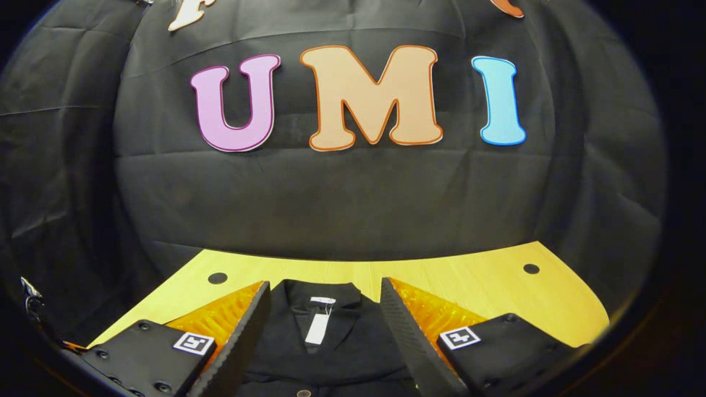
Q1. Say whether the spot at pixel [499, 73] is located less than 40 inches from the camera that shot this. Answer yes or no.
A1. Yes.

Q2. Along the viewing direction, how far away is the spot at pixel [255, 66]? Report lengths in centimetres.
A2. 52.8

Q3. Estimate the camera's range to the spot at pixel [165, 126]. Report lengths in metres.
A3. 0.557

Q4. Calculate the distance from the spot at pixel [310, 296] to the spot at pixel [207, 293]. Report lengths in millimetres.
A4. 259

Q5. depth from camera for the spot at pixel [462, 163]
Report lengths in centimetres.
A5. 62.6

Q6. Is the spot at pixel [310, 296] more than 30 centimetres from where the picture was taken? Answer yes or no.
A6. Yes.

